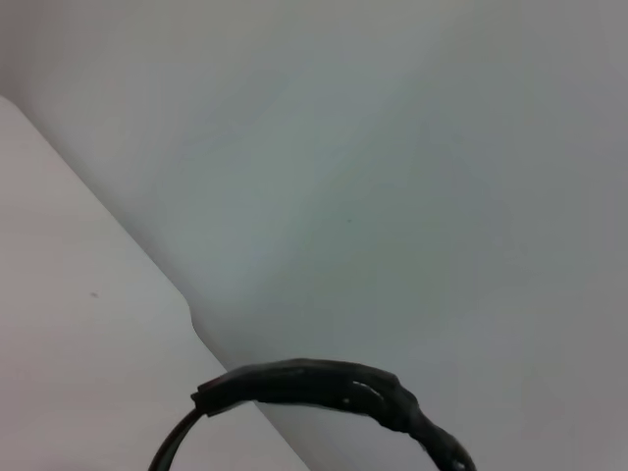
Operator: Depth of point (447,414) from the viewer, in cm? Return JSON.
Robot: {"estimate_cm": 43.9}
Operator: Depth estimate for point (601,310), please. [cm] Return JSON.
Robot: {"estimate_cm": 39.4}
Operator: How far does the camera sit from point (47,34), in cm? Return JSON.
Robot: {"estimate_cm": 70.2}
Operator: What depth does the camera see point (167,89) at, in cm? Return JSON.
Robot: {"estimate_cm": 60.0}
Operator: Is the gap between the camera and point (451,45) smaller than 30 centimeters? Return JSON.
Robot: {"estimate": false}
